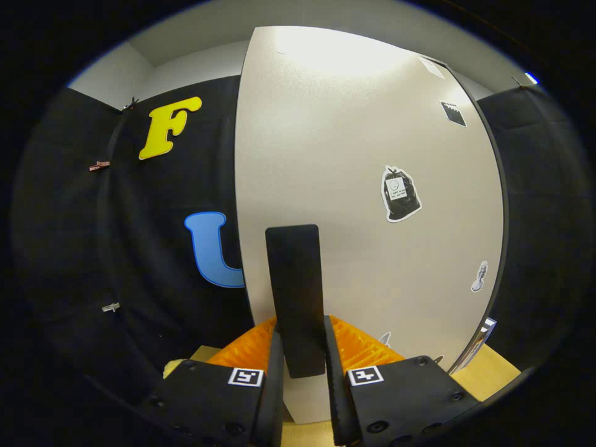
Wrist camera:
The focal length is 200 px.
If I drew a straight line from the point at (213, 89) to the point at (228, 261), how long would it be? Give it in centimeters. Leave out the unit.
Answer: 79.2
depth of the point at (203, 176)
Give it in centimeters. Leave out the unit.
Answer: 61.7
How far away does the point at (213, 89) sit from the point where this was shot? Give it in centimeters. Leave out the unit.
Answer: 61.1
I want to know how far the point at (218, 241) is from the camera. Give it in centimeters. Leave out the unit.
Answer: 61.4
Estimate how far from the lens the point at (221, 279) is. Give it in centimeters. Leave out the unit.
Answer: 60.4
